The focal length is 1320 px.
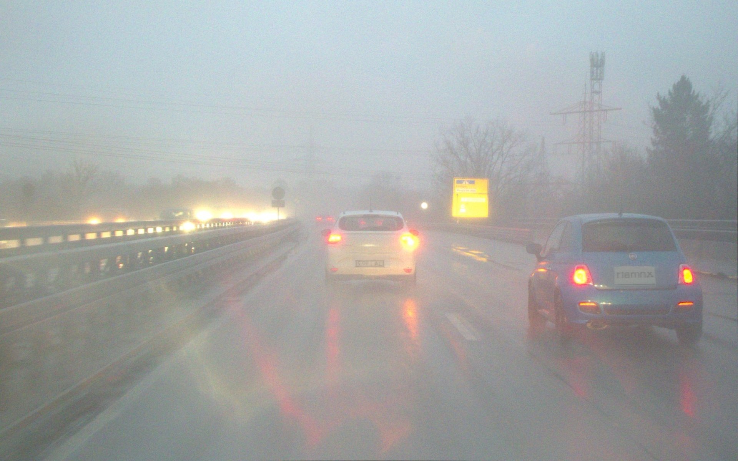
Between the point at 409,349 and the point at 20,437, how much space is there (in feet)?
50.1

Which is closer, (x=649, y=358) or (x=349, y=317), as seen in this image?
(x=649, y=358)

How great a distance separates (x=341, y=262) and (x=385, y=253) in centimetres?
80

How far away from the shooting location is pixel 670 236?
13.7 meters

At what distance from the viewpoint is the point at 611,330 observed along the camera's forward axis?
13676mm

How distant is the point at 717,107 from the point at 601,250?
188 centimetres

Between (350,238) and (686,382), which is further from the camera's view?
(350,238)

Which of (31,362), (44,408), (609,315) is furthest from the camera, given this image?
(609,315)

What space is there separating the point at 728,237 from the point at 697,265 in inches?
16.8

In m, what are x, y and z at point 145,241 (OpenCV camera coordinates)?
(-4.51, 0.32, 26.92)

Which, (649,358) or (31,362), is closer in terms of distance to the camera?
(31,362)

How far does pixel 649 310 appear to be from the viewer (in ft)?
44.5

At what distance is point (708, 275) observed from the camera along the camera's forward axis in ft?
44.9

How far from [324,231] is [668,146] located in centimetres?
1056

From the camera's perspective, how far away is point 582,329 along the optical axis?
45.0ft

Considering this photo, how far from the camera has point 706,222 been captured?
13729mm

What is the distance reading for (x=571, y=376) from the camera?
44.7 feet

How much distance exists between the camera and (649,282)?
537 inches

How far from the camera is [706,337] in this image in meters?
13.6

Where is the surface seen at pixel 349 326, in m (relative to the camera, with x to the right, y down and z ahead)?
(-0.29, 1.78, 23.46)

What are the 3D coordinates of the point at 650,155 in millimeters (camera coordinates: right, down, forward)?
(2961, -726, 13734)

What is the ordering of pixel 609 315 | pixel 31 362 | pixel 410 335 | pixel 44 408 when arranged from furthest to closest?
pixel 410 335 > pixel 609 315 > pixel 31 362 > pixel 44 408

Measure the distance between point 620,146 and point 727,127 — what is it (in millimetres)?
1159
